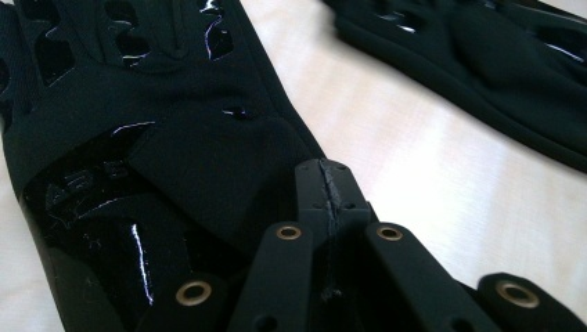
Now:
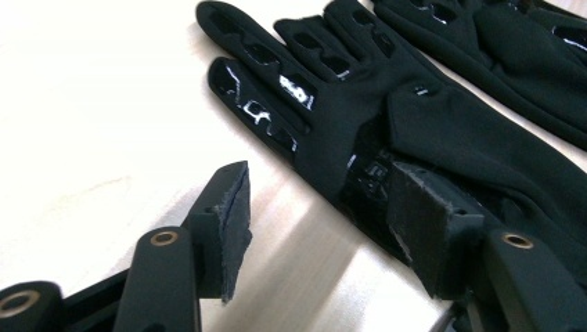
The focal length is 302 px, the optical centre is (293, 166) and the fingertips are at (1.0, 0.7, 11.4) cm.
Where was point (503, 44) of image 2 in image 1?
[479, 53]
